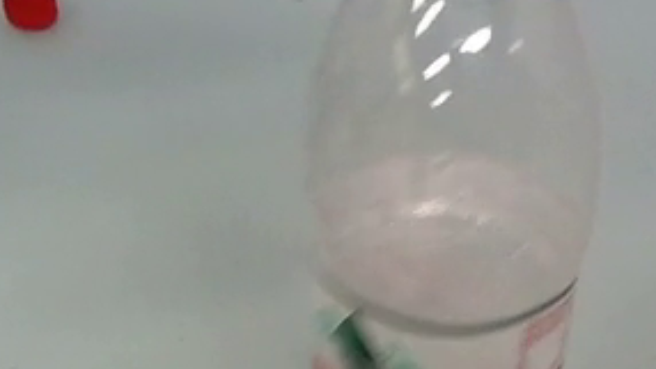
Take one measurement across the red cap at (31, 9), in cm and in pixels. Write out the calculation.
Actual size ≈ 3.4 cm
Endpoints: (3, 9), (60, 9)
Size in pixels = 60 − 3 = 57 px
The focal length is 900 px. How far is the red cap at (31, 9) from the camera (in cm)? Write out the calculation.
Depth = focal length × actual size / size in pixels = 900 × 3.4 / 57 = 53.7 cm
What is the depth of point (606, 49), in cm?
65.4
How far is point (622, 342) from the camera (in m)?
0.49
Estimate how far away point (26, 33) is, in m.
0.55
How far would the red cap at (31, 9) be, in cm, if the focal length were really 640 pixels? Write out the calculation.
Depth = focal length × actual size / size in pixels = 640 × 3.4 / 57 = 38.2 cm
